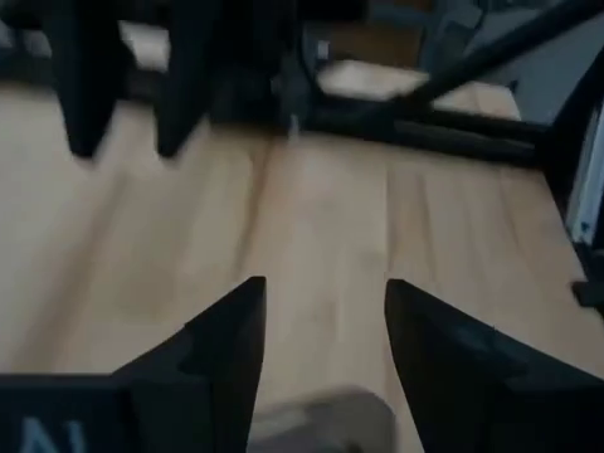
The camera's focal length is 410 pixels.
The camera's distance to the point at (325, 209) comes out to 42 cm.
The Euclidean distance from the point at (550, 292) to the point at (87, 169) measures 48 cm.
As for the point at (110, 287) and the point at (87, 169), the farther away is the point at (87, 169).
Of the point at (517, 132) and the point at (481, 59), nearest the camera position is the point at (481, 59).
Relative to the camera, the point at (32, 193) sits at a depth of 39 cm.
A straight line from the point at (517, 132) to the point at (110, 287) would be 50 cm long.
From the viewpoint of this photo, the point at (550, 292) is 39 cm away.
